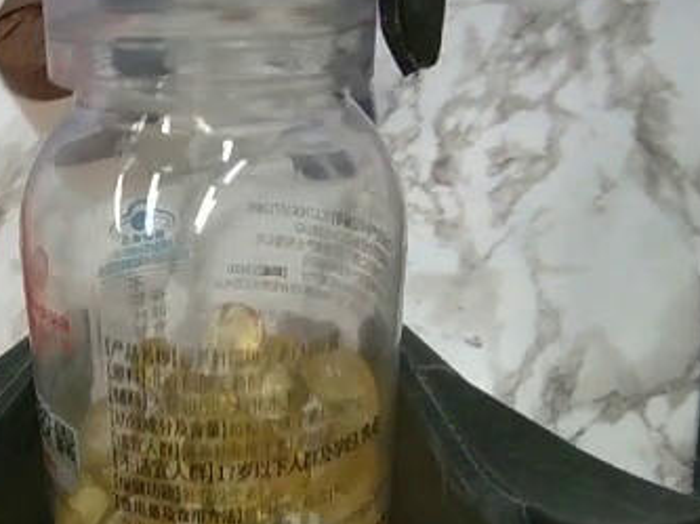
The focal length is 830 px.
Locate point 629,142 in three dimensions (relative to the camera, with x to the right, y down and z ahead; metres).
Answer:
(0.168, -0.073, 0.517)

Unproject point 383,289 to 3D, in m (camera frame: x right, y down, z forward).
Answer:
(0.004, 0.003, 0.105)

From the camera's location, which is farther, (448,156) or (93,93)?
(448,156)

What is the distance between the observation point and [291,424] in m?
0.10

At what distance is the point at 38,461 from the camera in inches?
4.40

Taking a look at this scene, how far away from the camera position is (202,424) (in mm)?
94

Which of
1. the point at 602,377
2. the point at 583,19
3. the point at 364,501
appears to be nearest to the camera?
the point at 364,501

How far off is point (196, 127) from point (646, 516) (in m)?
0.06

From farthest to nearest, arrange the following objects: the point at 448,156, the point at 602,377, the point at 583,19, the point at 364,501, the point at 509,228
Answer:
the point at 583,19
the point at 448,156
the point at 509,228
the point at 602,377
the point at 364,501

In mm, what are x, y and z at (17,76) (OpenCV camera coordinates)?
(-208, -116, 493)

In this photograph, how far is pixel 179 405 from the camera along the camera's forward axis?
0.09 m

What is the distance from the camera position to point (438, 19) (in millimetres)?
106

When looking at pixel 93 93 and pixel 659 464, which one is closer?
pixel 93 93

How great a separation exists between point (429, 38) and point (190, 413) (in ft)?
0.18

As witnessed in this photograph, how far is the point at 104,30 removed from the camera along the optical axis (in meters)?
0.09

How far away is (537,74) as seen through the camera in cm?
56.7

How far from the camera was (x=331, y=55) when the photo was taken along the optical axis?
0.301ft

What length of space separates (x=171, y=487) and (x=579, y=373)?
1.174ft

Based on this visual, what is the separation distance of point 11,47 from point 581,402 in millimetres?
392

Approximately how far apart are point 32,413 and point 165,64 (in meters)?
0.05

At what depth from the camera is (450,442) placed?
9.2cm

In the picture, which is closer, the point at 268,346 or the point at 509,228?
the point at 268,346

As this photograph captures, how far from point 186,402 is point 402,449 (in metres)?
0.03
